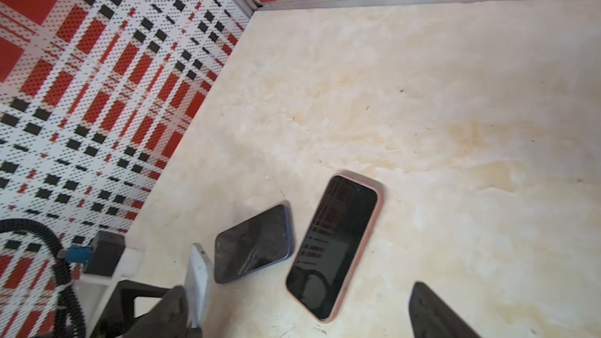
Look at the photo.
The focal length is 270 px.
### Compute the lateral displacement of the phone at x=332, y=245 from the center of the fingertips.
Right by 45 millimeters.

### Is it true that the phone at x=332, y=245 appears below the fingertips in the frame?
No.

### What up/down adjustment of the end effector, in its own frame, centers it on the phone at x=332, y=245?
Down by 149 millimeters.

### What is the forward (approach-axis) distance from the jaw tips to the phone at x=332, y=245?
Around 172 millimeters.

